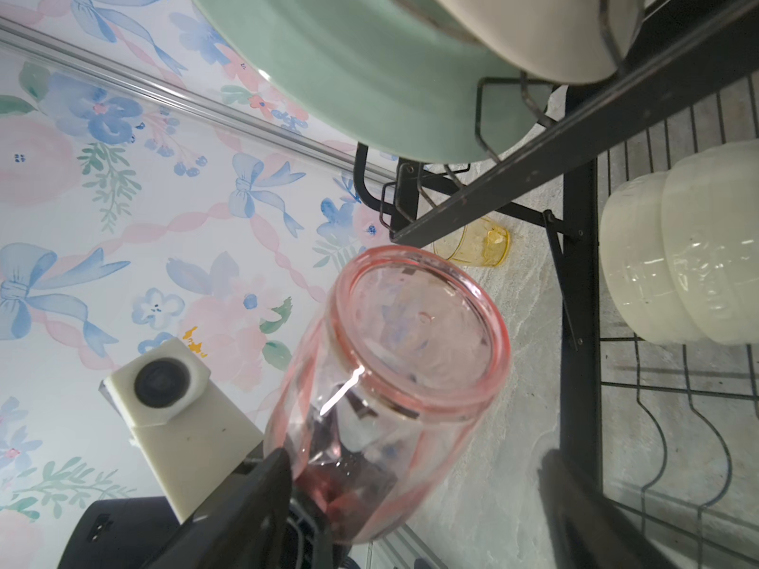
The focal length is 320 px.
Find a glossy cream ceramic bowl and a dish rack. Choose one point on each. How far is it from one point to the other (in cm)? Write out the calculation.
Glossy cream ceramic bowl: at (631, 252), depth ≈ 19.3 cm
Dish rack: at (704, 44), depth ≈ 6.5 cm
Difference across the image ≈ 7.7 cm
Depth difference = 19.3 − 6.5 = 12.8 cm
Straight-line distance = √(difference across the image² + depth difference²) = √(7.7² + 12.8²) = 14.9 cm
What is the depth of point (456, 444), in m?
0.095
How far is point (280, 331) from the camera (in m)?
0.674
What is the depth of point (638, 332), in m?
0.210
